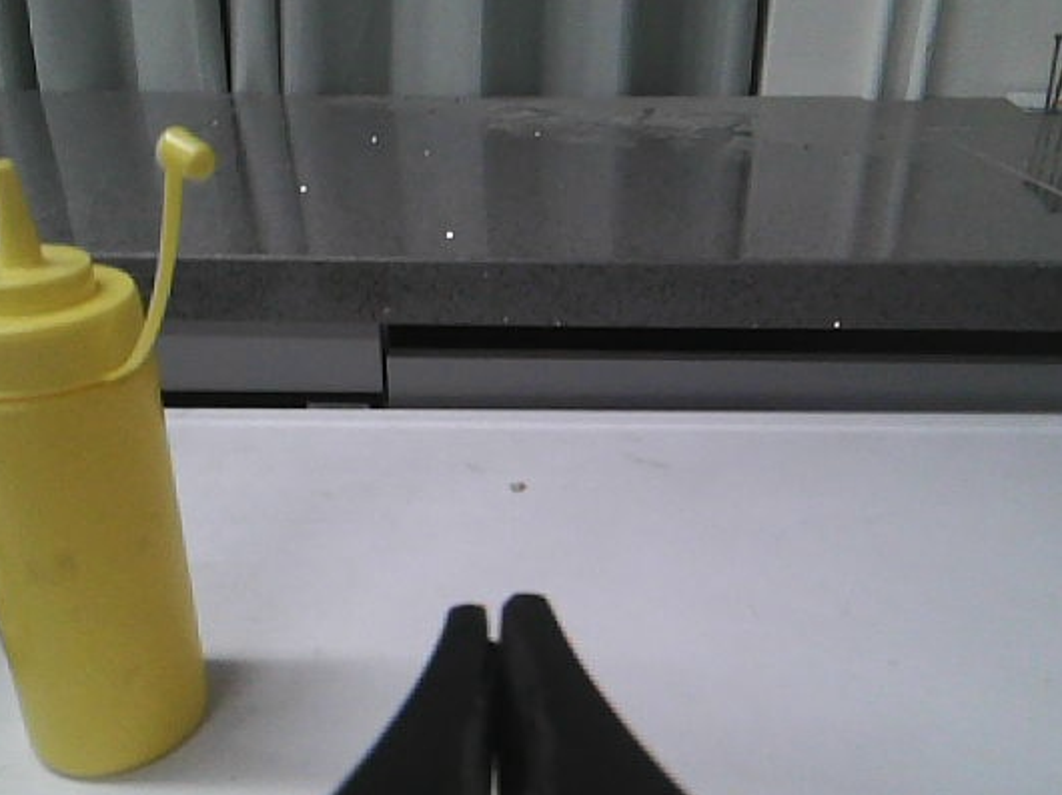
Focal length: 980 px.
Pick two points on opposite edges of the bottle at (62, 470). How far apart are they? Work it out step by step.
Actual size ≈ 17.7 cm
Opposite edges: (58, 771), (66, 247)
Size in the image = sqrt((66 - 58)^2 + (771 - 247)^2) = 524 px
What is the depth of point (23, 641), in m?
0.316
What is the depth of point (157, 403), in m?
0.314
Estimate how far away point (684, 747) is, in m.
0.349
